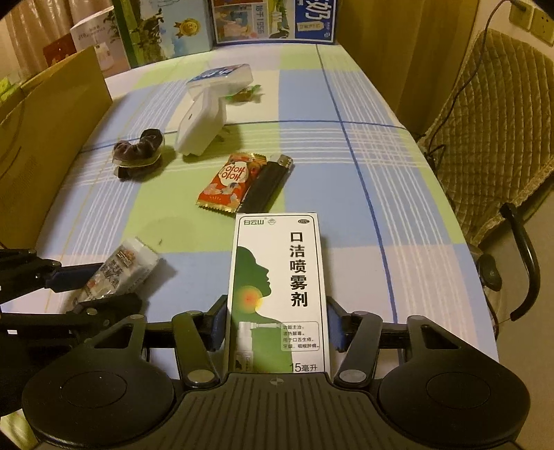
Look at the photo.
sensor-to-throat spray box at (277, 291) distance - 132mm
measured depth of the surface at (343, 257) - 194mm
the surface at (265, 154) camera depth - 259mm
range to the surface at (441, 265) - 185mm
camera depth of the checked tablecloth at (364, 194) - 227mm
